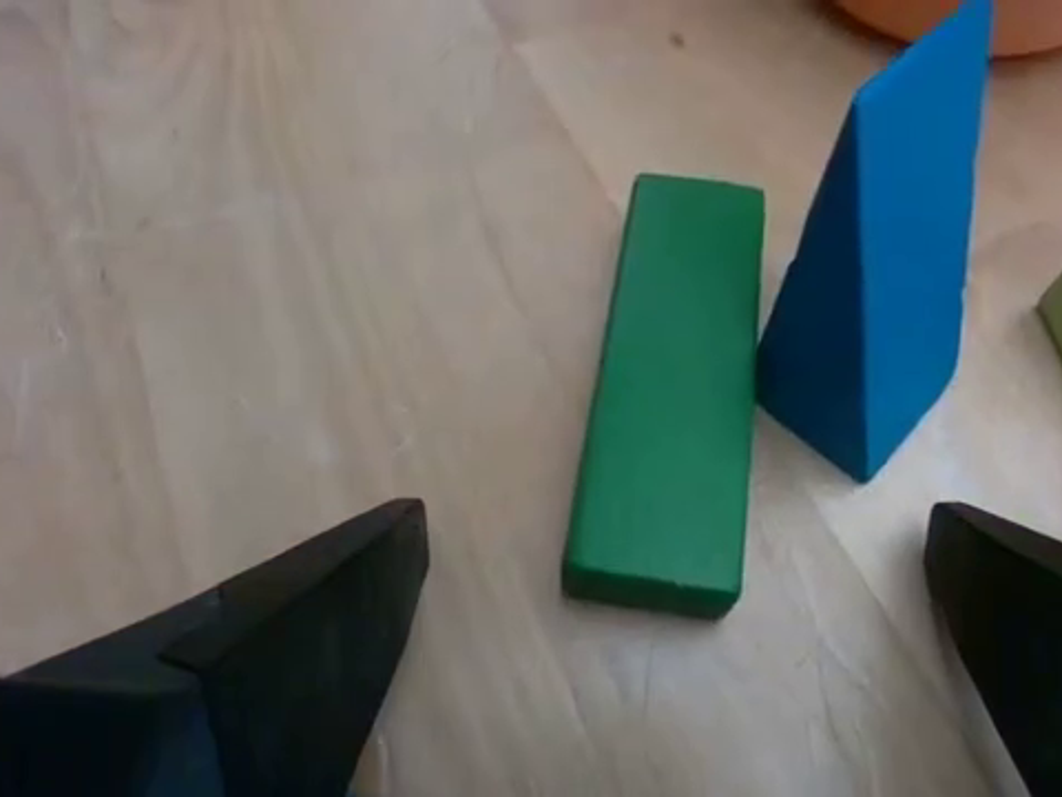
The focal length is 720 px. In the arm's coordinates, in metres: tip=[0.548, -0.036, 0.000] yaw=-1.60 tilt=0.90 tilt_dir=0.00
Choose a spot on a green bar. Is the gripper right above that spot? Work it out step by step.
Green bar: at (671, 388)
Going straight down, the gripper lands at: (677, 522)
Gap right in the image ≈ 0.000 m
Gap up in the image ≈ 0.015 m
Image right, in the arm's axes = (cos(yaw), sin(yaw)) = (cos(-1.60), sin(-1.60)) = (-0.029, -1.000)
Image up, in the arm's axes = (-sin(yaw), cos(yaw)) = (1.000, -0.029)
Move = gap right × image right + gap up × image up = 0.000 × (-0.029, -1.000) + 0.015 × (1.000, -0.029) = (0.015, 0.000) m
Goal = tip + move = (0.548, -0.036) + (0.015, 0.000) = (0.563, -0.036) m
Distance to move = √(0.015² + 0.000²) = 0.015 m
Lined up (within 0.02 m)? 0.015 < 0.02, so yes
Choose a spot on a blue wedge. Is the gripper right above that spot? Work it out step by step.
Blue wedge: at (883, 266)
Going straight down, the gripper lands at: (677, 522)
Gap right in the image ≈ 0.026 m
Gap up in the image ≈ 0.022 m
Image right, in the arm's axes = (cos(yaw), sin(yaw)) = (cos(-1.60), sin(-1.60)) = (-0.029, -1.000)
Image up, in the arm's axes = (-sin(yaw), cos(yaw)) = (1.000, -0.029)
Move = gap right × image right + gap up × image up = 0.026 × (-0.029, -1.000) + 0.022 × (1.000, -0.029) = (0.021, -0.027) m
Goal = tip + move = (0.548, -0.036) + (0.021, -0.027) = (0.569, -0.063) m
Distance to move = √(0.021² + (-0.027)²) = 0.034 m
Lined up (within 0.02 m)? 0.034 ≥ 0.02, so no
